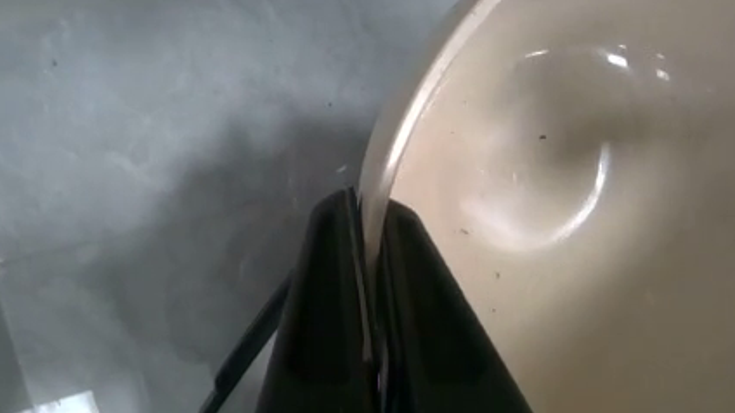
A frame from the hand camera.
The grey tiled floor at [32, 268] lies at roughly 634mm from the camera.
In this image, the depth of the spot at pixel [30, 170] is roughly 620mm.
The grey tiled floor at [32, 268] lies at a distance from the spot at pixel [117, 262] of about 99mm.
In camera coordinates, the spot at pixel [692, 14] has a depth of 150mm.
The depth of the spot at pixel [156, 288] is 661mm.
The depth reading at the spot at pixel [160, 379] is 676mm.
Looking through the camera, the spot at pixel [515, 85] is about 163mm away.
